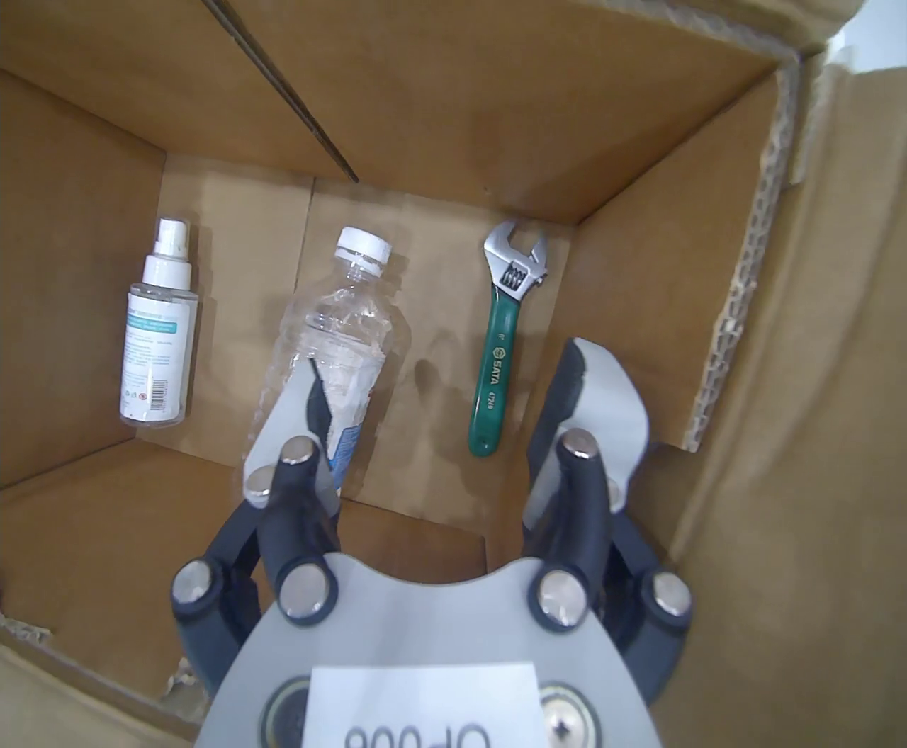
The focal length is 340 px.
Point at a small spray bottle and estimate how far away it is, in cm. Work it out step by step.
Position in the image: (161, 302)
Edge pixels: (152, 426), (169, 219)
Span in the image = √((169 − 152)² + (426 − 219)²) = 208 px
Real span ≈ 14.0 cm
Depth = focal length × real span / span in the image = 340 × 14.0 / 208 = 22.9 cm
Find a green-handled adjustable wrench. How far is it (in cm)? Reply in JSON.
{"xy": [514, 273], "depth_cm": 21.1}
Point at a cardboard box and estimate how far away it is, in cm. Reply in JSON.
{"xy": [643, 133], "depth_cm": 11.0}
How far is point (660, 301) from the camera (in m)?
0.109
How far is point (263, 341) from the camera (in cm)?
24.2
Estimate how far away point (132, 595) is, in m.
0.141
